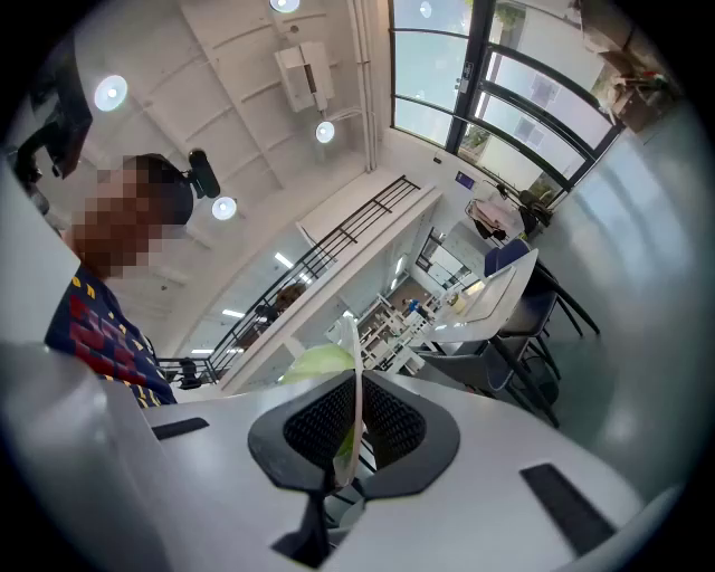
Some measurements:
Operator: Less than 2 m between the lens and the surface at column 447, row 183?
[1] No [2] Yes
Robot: 1
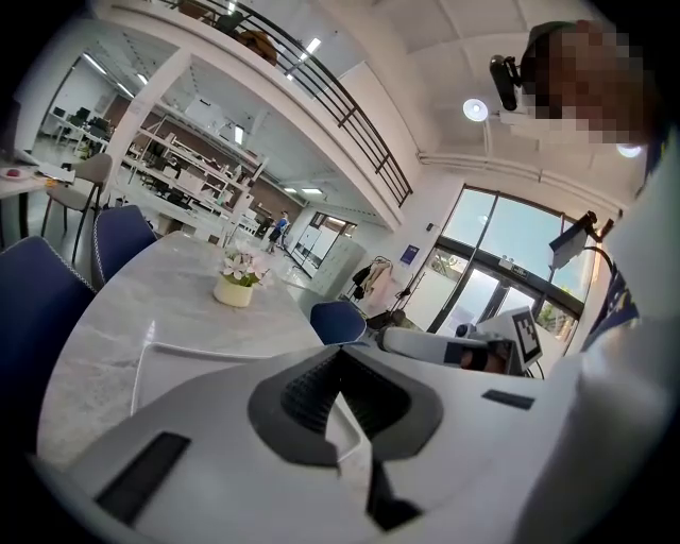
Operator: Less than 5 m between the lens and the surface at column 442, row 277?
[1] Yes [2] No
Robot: 1
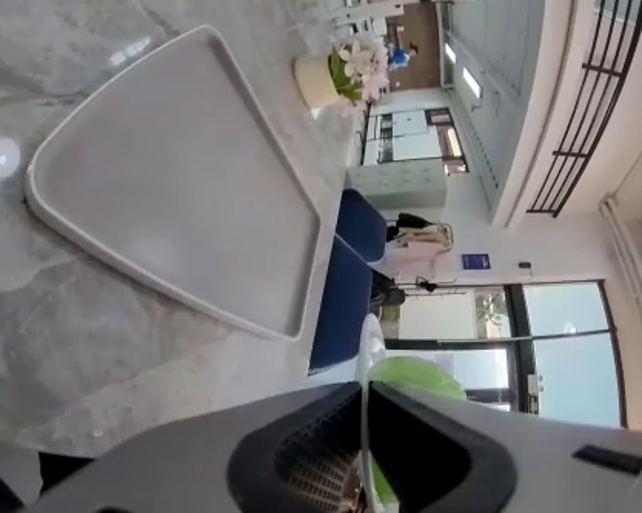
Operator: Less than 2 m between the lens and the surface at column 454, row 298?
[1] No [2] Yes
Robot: 1
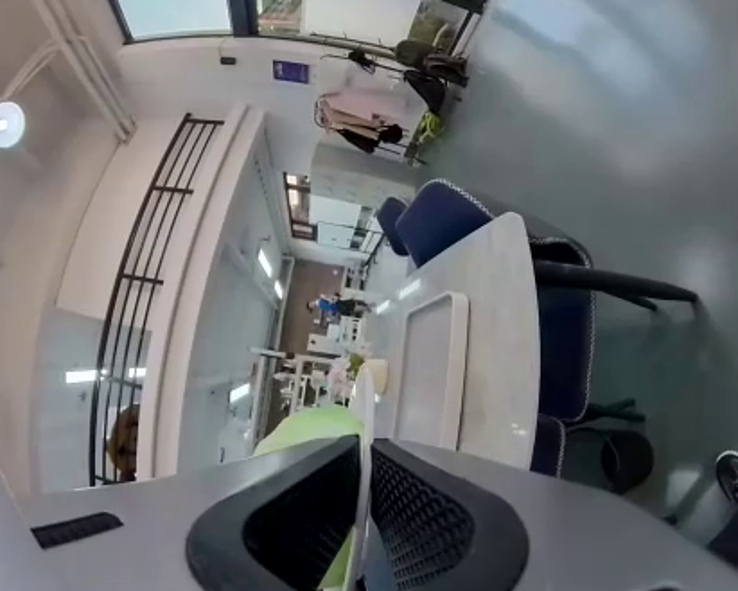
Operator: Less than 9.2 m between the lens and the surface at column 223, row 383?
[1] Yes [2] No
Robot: 1
